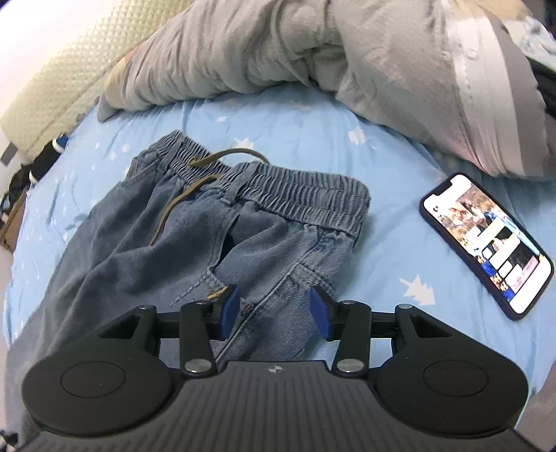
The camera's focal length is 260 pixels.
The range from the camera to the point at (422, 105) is 0.182 metres.
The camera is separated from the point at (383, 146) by 0.263 metres.
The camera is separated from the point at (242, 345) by 0.161 metres.
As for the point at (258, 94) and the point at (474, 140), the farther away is the point at (258, 94).
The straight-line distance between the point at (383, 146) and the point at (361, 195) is 0.111 metres.
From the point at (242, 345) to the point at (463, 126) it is 0.235 metres.
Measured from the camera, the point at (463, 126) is 0.154 metres away.
